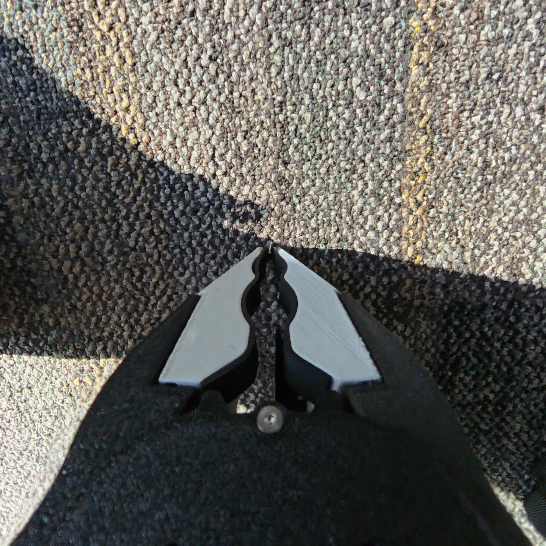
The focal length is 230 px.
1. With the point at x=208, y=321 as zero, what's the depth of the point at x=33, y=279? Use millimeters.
The point at x=33, y=279 is farther by 77mm.
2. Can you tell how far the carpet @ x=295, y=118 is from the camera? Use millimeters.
Its depth is about 137mm.
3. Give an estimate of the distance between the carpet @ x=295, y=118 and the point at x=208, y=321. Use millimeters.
It comes to 128mm.
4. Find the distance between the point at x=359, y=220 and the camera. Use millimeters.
148mm or so.
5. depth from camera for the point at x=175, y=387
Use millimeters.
It's roughly 62mm from the lens.
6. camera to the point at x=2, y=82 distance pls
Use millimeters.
It's 134mm away.
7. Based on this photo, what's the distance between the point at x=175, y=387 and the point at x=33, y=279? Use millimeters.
My estimate is 172mm.
